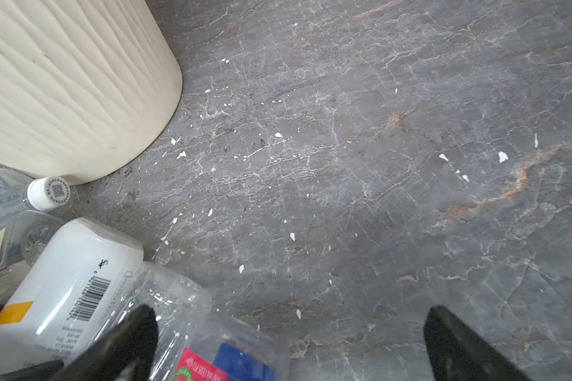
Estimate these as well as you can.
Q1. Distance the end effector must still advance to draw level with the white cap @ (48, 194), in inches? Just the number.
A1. 6.4

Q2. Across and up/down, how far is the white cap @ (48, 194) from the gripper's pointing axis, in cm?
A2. left: 22.9 / down: 5.9

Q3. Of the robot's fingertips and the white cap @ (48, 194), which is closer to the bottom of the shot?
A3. the robot's fingertips

